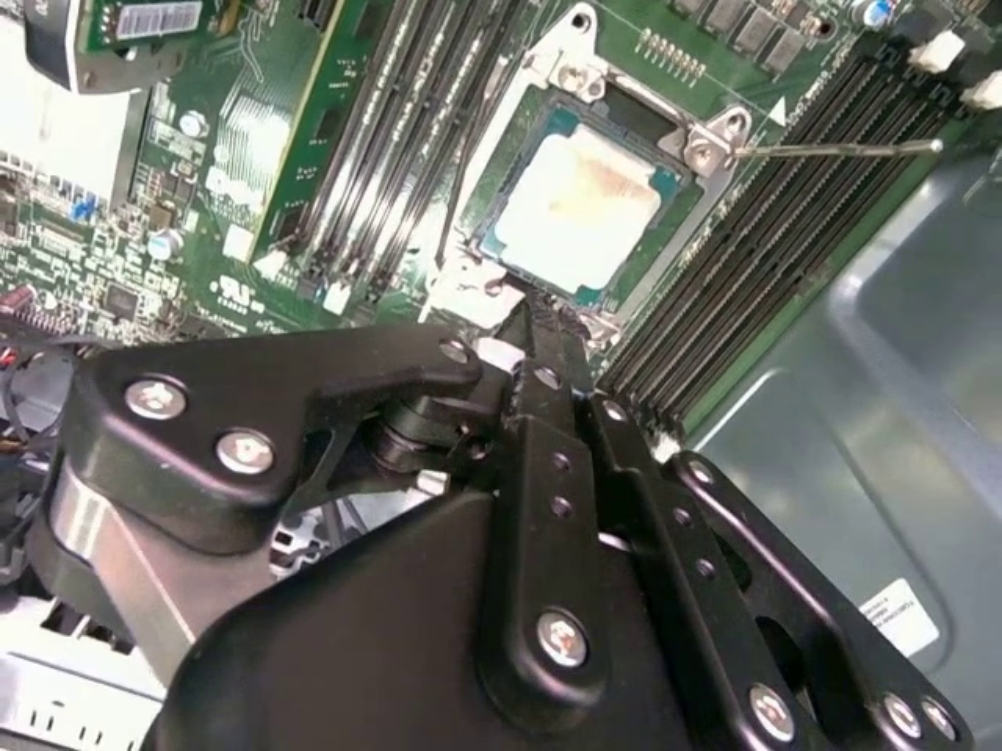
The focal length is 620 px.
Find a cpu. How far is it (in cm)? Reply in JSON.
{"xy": [594, 197], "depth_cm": 19.4}
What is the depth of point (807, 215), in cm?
20.0
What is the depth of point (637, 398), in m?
0.239
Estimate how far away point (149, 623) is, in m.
0.063
